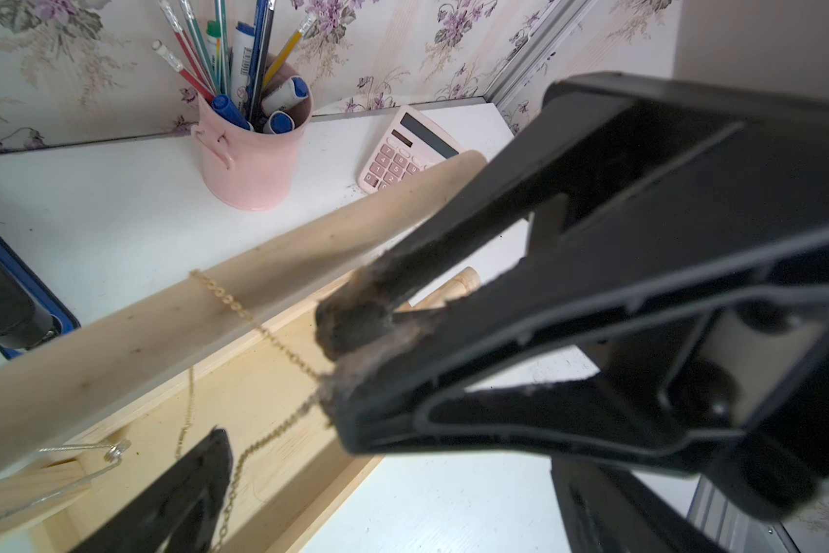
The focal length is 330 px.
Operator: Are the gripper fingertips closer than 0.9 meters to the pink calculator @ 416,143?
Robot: Yes.
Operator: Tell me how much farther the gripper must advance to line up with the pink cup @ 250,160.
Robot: 23.0 centimeters or so.
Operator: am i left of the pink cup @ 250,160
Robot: No.
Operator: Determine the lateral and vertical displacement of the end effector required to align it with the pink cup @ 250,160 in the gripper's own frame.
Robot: The gripper should go 12.7 centimeters to the left and 2.9 centimeters up.
